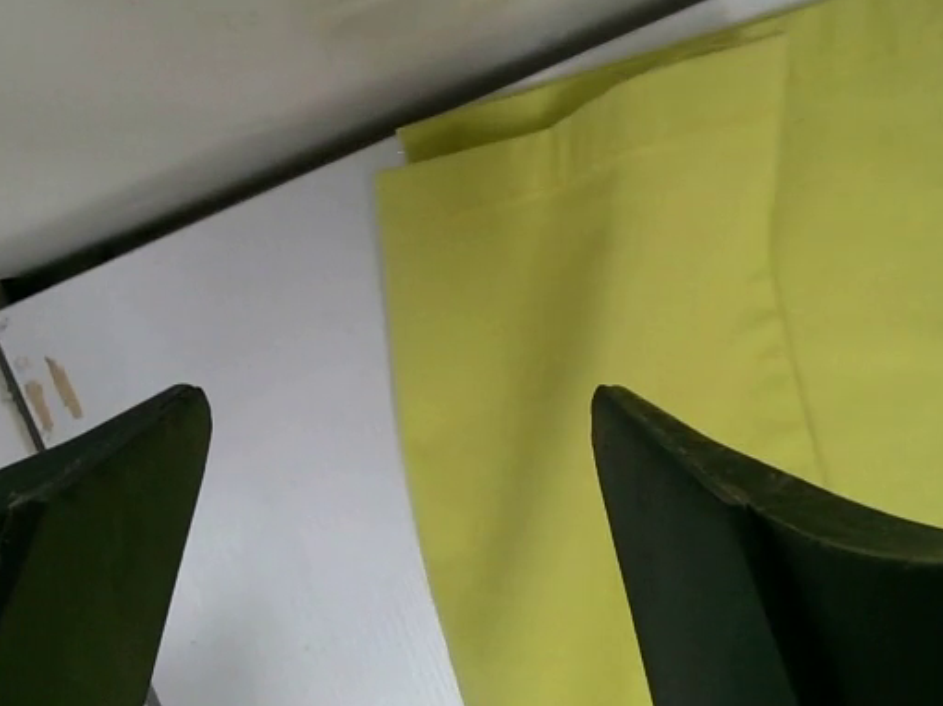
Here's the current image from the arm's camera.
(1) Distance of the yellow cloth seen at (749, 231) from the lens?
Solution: 23.9 centimeters
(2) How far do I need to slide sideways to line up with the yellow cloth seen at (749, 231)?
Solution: 11.4 centimeters to the right
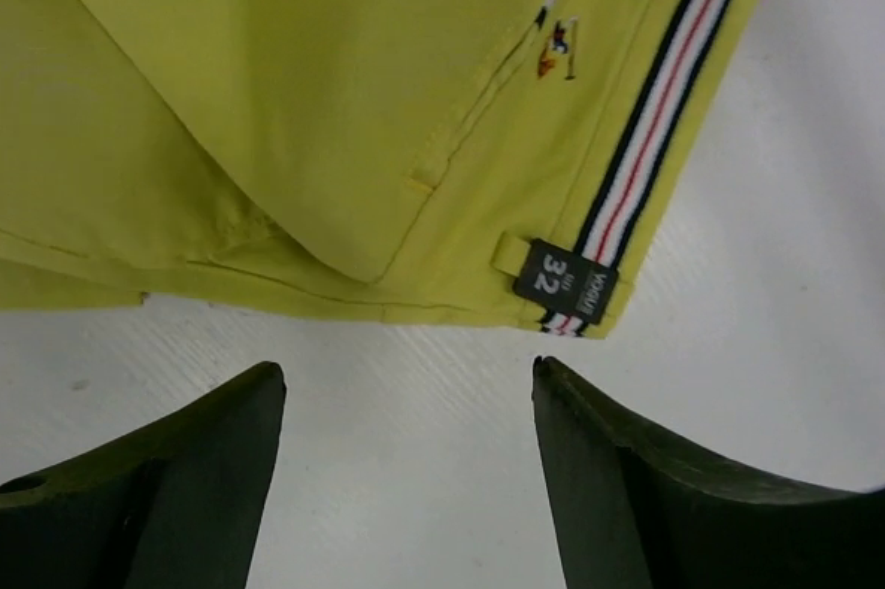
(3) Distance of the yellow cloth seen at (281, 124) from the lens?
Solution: 15.7 centimeters
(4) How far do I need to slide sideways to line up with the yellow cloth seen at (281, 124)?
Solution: 3.4 centimeters to the left
